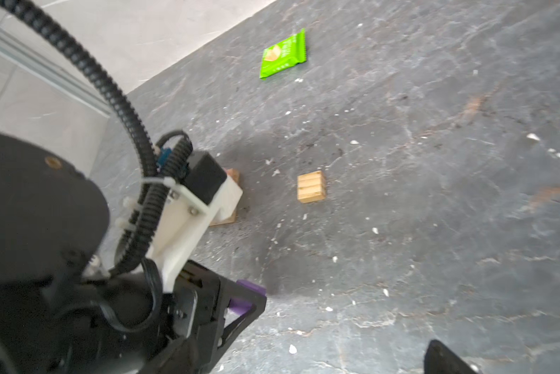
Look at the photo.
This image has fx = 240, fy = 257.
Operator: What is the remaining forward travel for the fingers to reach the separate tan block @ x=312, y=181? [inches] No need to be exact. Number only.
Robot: 8
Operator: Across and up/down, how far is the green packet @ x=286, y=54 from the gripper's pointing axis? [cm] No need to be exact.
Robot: left 3, up 13
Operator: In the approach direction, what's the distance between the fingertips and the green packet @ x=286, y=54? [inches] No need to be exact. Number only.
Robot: 15
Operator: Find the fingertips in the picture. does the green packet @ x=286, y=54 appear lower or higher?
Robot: higher
